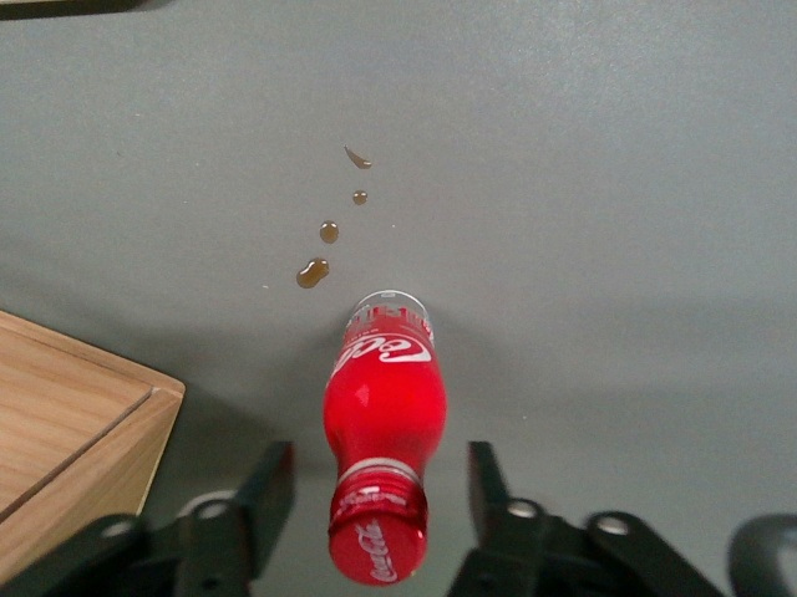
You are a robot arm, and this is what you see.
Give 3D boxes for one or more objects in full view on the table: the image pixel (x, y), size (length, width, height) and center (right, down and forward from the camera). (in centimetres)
- red Coca-Cola bottle: [385, 406], [4.5, 3.8, 18.7], [-0.6, 3.5, 21.5] cm

